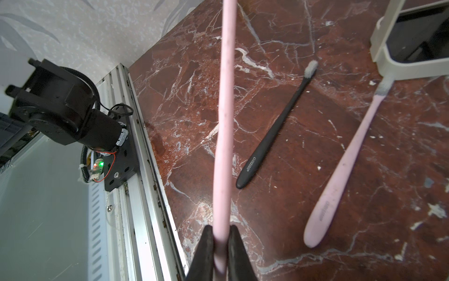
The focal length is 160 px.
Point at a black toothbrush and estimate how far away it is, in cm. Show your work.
Location: (255, 161)
Endpoints: (238, 188), (316, 60)
Apparent size = √((316 - 238)² + (188 - 60)²) = 150 px
True size ≈ 18.4 cm
Depth = focal length · true size / apparent size = 160 · 18.4 / 150 = 19.6 cm
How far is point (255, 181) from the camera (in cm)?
18.9
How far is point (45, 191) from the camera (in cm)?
36.7
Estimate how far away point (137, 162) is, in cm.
28.0
